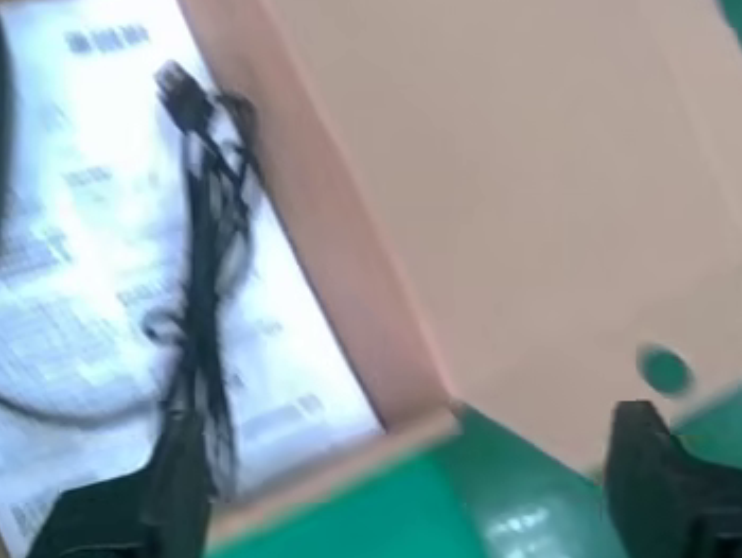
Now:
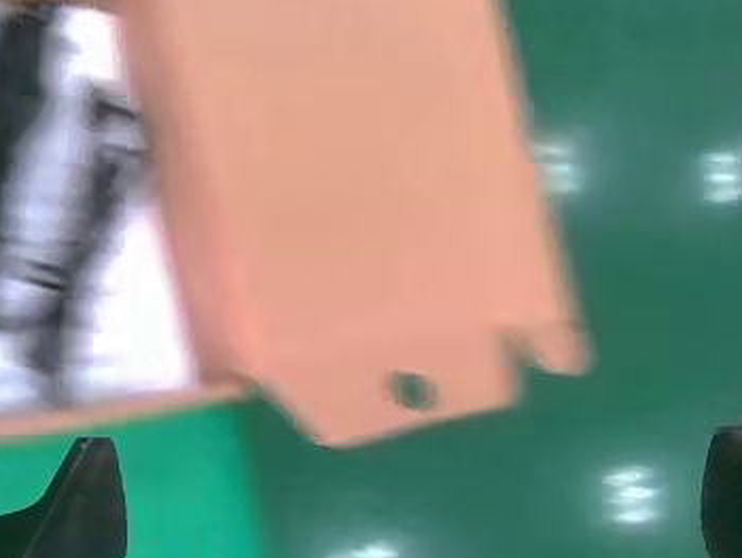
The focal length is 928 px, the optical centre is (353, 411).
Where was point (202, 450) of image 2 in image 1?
[404, 508]
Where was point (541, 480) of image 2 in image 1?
out of view
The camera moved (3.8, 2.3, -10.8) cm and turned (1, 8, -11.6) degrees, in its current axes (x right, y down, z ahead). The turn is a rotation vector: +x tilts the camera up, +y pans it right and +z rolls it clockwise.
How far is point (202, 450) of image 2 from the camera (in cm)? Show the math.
Match in image 1: (404, 508)
Lens distortion: small
Corrected for the turn = (404, 508) rotated by (-1, -8, 11.6) degrees = (253, 520)
Shift in y = 520 - 450 = 70 px
Pixels from centre = 520 - 411 = 109 px
Depth = (focal length * move down - pixels from centre * move ahead) / shift = (928 * 2.3 - 109 * (-10.8)) / 70 = (2134.4 - (-1177.2)) / 70 = 3311.6 / 70 = 47.3 cm
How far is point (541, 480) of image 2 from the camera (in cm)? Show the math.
Match in image 1: out of view, so can't triangulate
Estimated depth ≈ 63.2 cm
